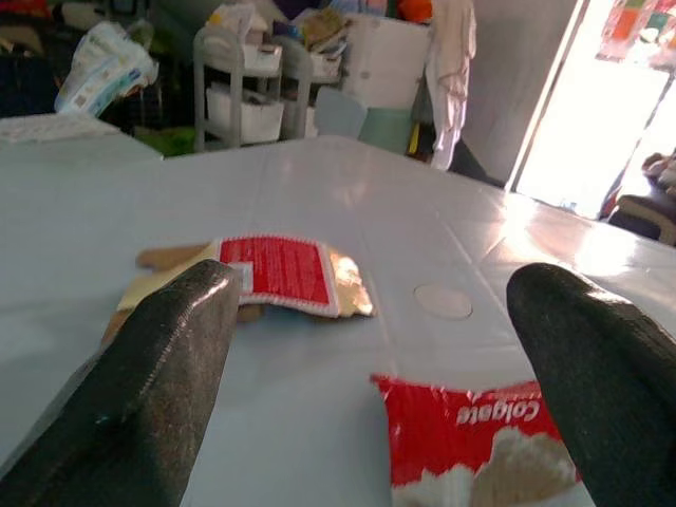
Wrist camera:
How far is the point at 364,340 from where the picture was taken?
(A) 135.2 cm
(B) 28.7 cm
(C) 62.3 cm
B
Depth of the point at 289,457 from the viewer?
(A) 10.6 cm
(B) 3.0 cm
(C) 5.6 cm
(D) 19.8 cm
D
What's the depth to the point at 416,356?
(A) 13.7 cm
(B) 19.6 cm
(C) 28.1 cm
C
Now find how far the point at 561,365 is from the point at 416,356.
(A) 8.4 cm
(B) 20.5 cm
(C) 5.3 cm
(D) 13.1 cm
B
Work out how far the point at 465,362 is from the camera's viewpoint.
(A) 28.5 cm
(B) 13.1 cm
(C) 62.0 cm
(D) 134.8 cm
A
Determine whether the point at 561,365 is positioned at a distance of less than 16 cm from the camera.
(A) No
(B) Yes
B
